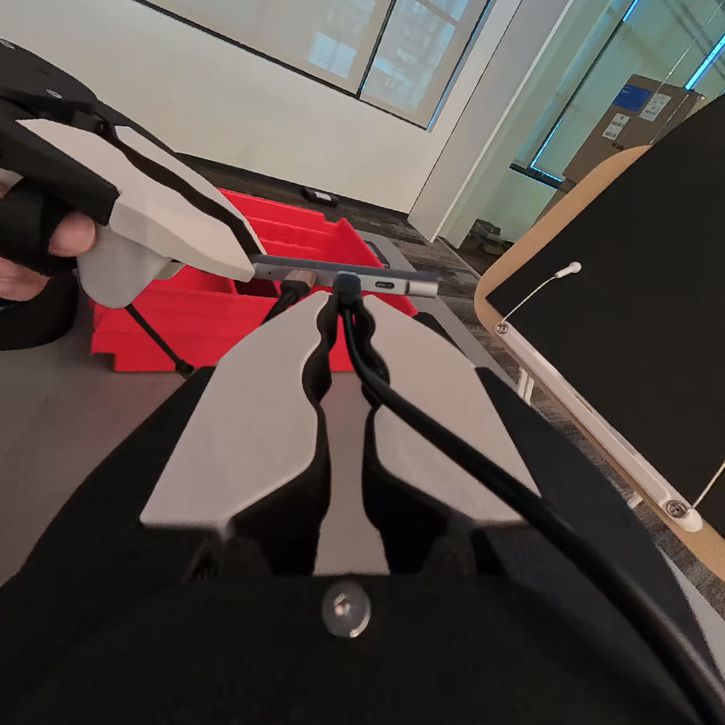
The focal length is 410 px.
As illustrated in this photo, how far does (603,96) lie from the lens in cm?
382.1

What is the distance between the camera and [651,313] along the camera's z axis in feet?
1.157

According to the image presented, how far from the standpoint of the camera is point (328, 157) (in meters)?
2.983

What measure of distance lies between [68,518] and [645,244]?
44.6 cm

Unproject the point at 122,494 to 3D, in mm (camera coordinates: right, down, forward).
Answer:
(-39, 21, 70)

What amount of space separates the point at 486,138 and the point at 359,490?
3.385 m

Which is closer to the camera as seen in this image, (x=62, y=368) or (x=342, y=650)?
(x=342, y=650)

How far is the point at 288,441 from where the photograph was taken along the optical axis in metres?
0.079

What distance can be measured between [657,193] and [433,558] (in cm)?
44.7

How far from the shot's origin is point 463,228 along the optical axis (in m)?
3.667

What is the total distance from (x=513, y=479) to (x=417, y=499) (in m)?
0.017

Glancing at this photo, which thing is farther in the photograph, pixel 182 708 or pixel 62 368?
pixel 62 368

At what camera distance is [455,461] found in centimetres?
7.7

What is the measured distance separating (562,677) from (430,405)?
0.046 metres

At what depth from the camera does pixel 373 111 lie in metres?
2.883

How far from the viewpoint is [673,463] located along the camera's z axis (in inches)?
12.65

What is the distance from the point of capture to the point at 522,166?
3.996 metres

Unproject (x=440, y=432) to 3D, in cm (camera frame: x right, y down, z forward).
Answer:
(1.5, 1.3, 8.1)

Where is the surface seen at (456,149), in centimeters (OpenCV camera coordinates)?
(77.7, -177.3, 326.0)

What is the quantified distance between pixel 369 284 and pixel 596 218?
333 millimetres
